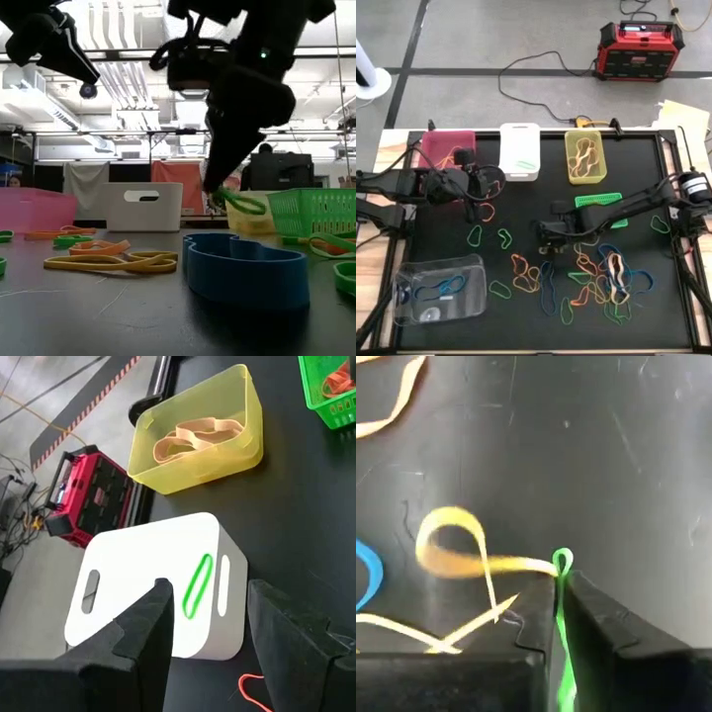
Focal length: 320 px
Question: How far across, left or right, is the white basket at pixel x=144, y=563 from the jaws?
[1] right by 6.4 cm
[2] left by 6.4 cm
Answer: 2

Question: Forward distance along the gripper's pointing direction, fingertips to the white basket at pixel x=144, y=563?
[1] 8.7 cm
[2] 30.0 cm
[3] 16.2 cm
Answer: 2

